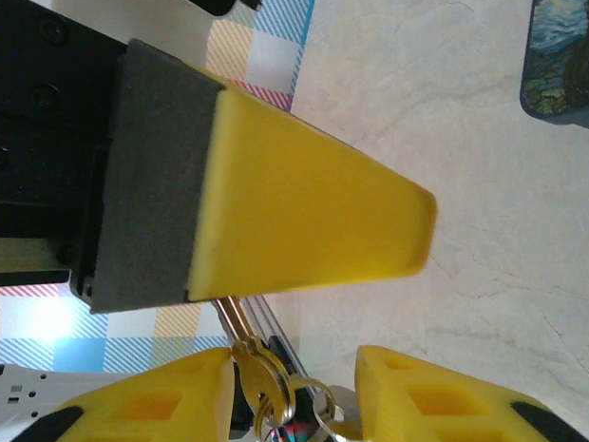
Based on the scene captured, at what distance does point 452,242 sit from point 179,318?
621 mm

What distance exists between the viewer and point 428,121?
33.0 centimetres

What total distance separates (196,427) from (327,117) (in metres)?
0.485

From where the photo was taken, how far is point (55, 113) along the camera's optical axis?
0.083 meters

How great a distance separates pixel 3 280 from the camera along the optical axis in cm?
9.2

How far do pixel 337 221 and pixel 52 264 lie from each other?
0.266 feet

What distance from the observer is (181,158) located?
0.203ft

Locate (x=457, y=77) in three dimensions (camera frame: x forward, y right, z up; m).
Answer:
(0.305, 0.133, 0.117)

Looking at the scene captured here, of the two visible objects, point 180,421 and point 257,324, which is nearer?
point 180,421

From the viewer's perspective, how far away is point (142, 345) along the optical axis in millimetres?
751

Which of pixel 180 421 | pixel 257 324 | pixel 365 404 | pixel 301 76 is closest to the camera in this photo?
pixel 180 421

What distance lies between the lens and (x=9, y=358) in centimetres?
66.8

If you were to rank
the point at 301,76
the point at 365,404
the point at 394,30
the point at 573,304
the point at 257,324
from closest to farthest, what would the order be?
the point at 365,404 → the point at 573,304 → the point at 394,30 → the point at 301,76 → the point at 257,324

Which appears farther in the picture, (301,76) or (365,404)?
(301,76)

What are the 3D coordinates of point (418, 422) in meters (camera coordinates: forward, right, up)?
(0.058, 0.019, -0.032)

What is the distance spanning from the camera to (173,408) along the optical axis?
0.070 metres

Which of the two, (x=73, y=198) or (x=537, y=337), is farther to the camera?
(x=537, y=337)

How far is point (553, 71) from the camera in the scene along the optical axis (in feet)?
0.522

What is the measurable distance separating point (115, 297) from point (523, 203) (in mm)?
251

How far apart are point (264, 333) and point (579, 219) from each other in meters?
0.507

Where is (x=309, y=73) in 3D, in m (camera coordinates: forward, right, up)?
(0.584, 0.023, 0.230)

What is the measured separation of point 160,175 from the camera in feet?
0.216

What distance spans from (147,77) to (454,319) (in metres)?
0.277
